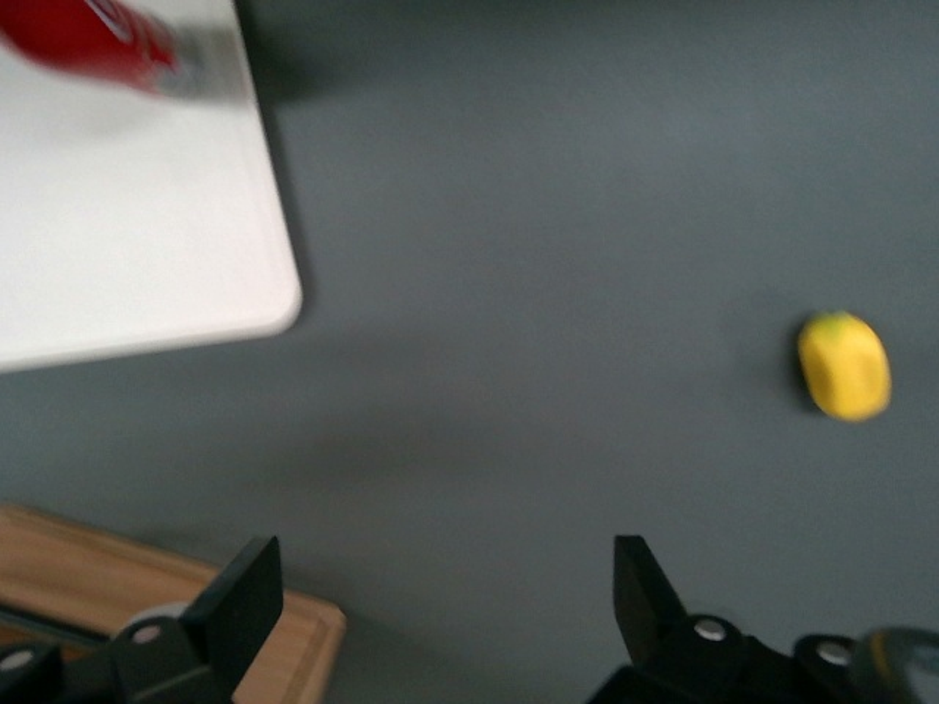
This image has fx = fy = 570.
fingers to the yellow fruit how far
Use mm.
364mm.
